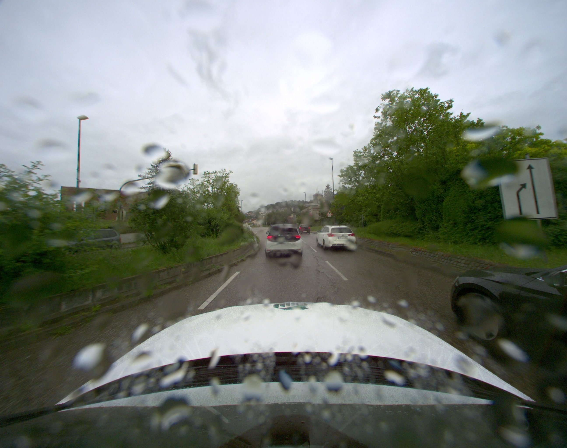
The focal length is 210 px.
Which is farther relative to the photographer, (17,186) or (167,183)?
(167,183)

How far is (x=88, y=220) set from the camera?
4.84m

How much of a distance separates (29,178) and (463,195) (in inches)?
504

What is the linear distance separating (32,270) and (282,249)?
23.5 feet

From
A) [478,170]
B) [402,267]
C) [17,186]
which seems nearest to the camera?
[17,186]

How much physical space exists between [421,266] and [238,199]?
64974mm

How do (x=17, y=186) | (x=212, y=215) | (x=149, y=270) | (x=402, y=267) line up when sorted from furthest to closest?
(x=212, y=215), (x=402, y=267), (x=149, y=270), (x=17, y=186)

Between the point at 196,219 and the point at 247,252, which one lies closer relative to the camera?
the point at 196,219

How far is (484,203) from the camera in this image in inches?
304

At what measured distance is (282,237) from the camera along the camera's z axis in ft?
30.5

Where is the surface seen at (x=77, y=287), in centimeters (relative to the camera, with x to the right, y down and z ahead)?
(-359, 109, 363)

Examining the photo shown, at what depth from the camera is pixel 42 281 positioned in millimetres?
3307

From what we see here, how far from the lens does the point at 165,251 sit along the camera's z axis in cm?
687

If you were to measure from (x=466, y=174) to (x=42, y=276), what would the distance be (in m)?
13.2

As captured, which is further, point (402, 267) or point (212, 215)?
point (212, 215)

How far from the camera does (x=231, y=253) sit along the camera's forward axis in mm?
8826

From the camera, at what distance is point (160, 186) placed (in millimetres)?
47366

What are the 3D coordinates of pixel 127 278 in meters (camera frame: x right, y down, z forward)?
(-3.35, 1.16, 4.46)

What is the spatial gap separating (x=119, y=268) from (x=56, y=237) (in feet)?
5.14

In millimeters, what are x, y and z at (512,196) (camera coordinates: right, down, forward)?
(5924, -686, 5576)

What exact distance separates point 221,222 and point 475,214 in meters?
11.9

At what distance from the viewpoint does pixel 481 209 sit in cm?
785

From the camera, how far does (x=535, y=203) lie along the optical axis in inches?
217
